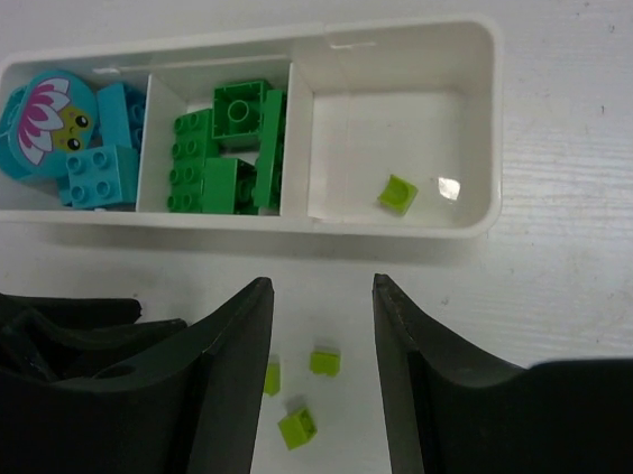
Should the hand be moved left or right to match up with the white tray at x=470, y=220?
right

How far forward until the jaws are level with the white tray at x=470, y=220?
2 inches

